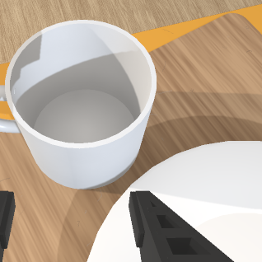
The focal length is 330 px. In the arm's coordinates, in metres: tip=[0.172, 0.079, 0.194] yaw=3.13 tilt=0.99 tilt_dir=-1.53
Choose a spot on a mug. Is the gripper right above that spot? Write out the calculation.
Mug: at (76, 101)
Going straight down, the gripper lands at: (86, 248)
Gap right in the image ~ -0.007 m
Gap up in the image ~ 0.121 m
Image right, in the arm's axes = (cos(yaw), sin(yaw)) = (cos(3.13), sin(3.13)) = (-1.000, 0.012)
Image up, in the arm's axes = (-sin(yaw), cos(yaw)) = (-0.012, -1.000)
Move = gap right * image right + gap up * image up = -0.007 * (-1.000, 0.012) + 0.121 * (-0.012, -1.000) = (0.006, -0.121) m
Goal = tip + move = (0.172, 0.079) + (0.006, -0.121) = (0.178, -0.042) m
Length of the move = sqrt(0.006**2 + (-0.121)**2) = 0.121 m
Lined up (within 0.02 m)? 0.121 >= 0.02, so no
